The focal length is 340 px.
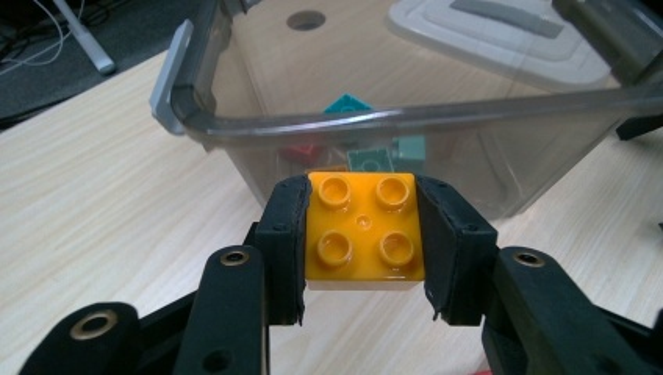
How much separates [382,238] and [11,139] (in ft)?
1.360

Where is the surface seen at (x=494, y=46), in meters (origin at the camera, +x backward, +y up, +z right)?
(-0.305, 0.128, 0.148)

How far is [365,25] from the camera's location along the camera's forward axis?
0.864 feet

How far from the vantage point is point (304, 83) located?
0.295 meters

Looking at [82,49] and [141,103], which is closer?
[141,103]

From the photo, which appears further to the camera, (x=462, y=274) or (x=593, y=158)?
(x=593, y=158)

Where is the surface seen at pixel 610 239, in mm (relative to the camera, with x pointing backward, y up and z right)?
(-238, -37, 198)

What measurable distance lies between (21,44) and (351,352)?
2.222m

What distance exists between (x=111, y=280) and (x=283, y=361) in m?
0.139

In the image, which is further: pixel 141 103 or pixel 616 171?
pixel 141 103

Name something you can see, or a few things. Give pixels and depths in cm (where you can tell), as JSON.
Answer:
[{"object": "orange four-stud brick", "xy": [365, 227], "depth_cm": 9.9}, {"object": "clear plastic bin", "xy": [235, 117]}]

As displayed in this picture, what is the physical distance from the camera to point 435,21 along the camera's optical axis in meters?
0.312

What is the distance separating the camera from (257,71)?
267mm

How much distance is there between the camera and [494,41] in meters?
0.304

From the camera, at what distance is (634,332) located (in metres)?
0.061

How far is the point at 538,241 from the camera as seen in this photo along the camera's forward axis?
241 mm

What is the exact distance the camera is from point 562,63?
0.233 meters

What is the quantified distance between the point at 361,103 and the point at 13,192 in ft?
1.031
